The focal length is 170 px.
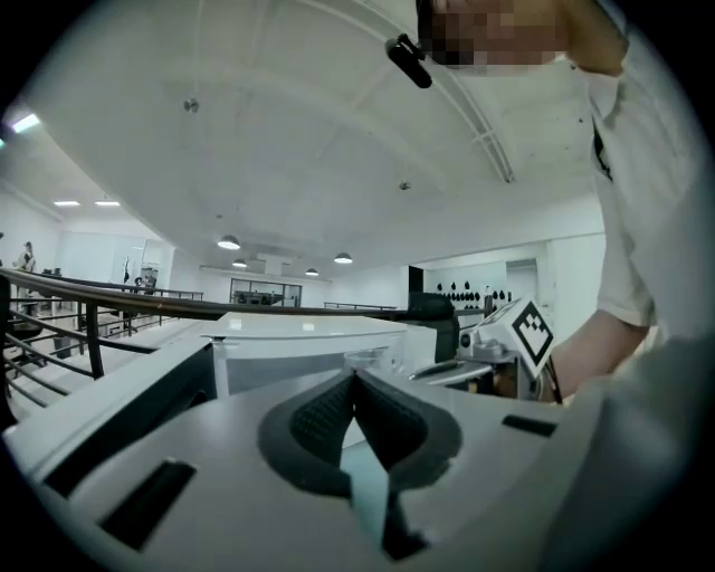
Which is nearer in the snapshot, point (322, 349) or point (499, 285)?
point (322, 349)

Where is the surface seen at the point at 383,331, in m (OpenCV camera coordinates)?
(0.051, 0.088, 0.314)

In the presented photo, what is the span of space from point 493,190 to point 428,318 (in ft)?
12.054

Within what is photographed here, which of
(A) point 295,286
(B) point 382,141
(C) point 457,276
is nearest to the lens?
(B) point 382,141

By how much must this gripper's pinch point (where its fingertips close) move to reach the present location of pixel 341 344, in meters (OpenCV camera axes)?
(-0.034, 0.043, 0.155)

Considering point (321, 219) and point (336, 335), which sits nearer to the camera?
point (336, 335)

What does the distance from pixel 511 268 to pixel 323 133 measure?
5.950 metres

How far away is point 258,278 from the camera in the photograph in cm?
617.1

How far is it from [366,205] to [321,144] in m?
2.008

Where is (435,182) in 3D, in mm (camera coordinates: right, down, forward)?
(1678, -2213, 3105)

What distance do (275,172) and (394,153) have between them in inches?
94.36

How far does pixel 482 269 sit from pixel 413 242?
2.398 meters

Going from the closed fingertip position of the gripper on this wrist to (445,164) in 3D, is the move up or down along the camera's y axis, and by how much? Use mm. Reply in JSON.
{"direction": "up", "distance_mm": 2368}

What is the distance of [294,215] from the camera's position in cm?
448.6

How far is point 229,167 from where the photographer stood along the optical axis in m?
2.476

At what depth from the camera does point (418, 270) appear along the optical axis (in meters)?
5.589

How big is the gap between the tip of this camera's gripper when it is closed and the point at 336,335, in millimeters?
159

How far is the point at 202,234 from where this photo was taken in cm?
436.3

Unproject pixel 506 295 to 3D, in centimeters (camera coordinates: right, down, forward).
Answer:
(423.7, 28.9, 384.9)

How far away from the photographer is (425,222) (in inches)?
158.83

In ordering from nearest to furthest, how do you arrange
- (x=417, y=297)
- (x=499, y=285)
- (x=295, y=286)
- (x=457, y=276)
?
(x=417, y=297) < (x=499, y=285) < (x=457, y=276) < (x=295, y=286)

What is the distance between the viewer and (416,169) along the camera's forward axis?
2856 millimetres

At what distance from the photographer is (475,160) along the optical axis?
7.560 feet

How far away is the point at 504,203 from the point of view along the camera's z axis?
2.547 m

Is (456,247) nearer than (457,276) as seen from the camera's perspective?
Yes

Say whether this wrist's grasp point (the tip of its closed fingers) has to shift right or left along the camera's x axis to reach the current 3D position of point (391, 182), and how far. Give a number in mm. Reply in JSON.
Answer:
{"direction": "right", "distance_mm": 749}

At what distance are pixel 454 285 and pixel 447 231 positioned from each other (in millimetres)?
2285
